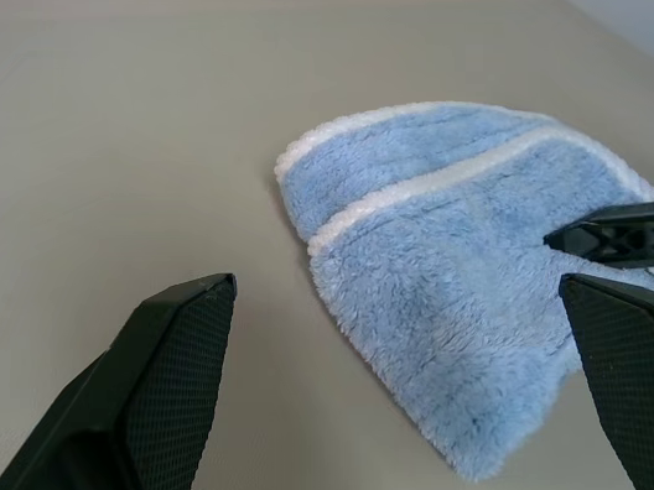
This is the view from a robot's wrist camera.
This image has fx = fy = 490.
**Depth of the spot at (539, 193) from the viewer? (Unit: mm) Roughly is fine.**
I'd estimate 214 mm.

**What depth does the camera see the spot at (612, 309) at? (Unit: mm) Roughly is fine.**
It's about 82 mm away.

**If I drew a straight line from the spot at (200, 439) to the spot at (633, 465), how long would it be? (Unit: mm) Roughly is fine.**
I get 71 mm.

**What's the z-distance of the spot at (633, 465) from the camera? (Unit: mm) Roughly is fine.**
About 75 mm.

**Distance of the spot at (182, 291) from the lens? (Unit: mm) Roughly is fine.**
I'd estimate 88 mm.

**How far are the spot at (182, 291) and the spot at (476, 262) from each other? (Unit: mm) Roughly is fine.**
Best guess: 126 mm.

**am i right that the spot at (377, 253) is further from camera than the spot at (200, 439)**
Yes.

